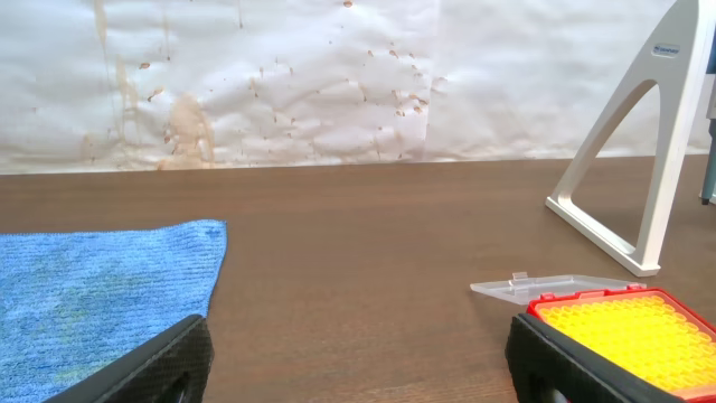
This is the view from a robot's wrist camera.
Compute the norm of the vector from the surface at 154,85 to the stained pale wall seen at 335,77.
1: 15.8 centimetres 2: 9.5 centimetres 3: 43.8 centimetres 4: 26.3 centimetres

4

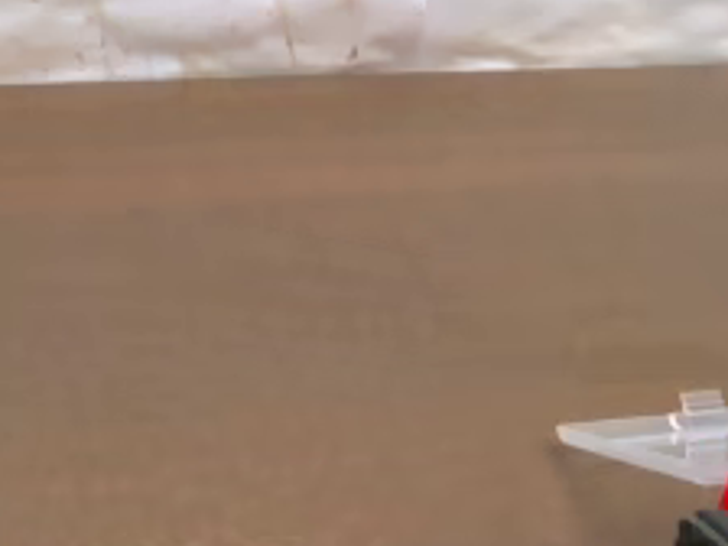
Compute the norm of the vector from the surface at 700,368 to the surface at 79,456.
1: 24.2 centimetres 2: 17.0 centimetres 3: 11.9 centimetres

1

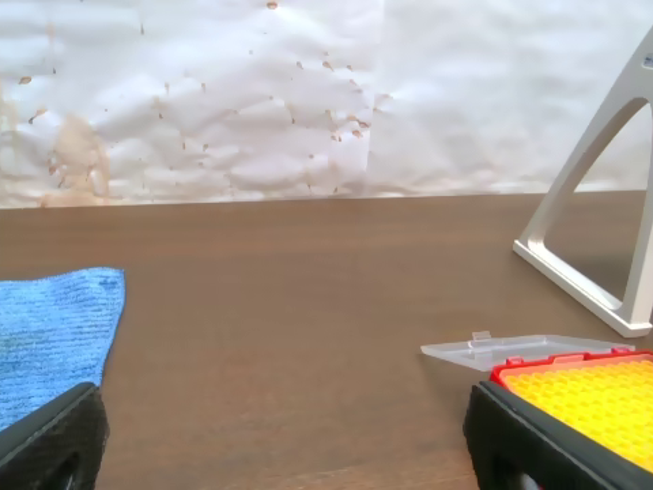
Compute the norm of the vector from the lid seen at 516,349 to the tip box seen at 611,410.
1: 12.4 centimetres 2: 20.5 centimetres 3: 33.8 centimetres

1

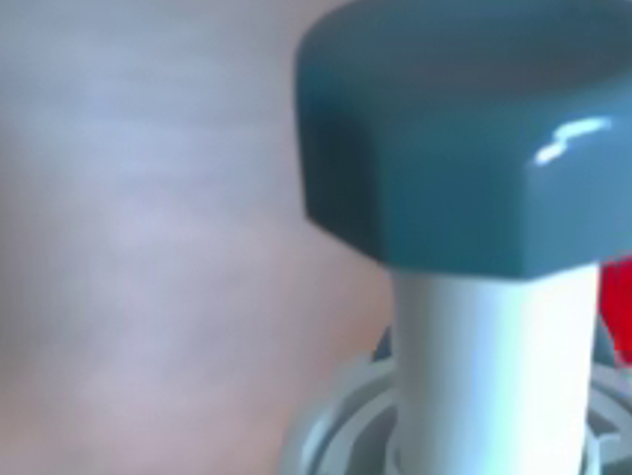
Compute the norm of the vector from the surface at 54,96 to the surface at 321,170.
1: 55.0 centimetres 2: 93.5 centimetres 3: 32.3 centimetres 4: 19.0 centimetres

4

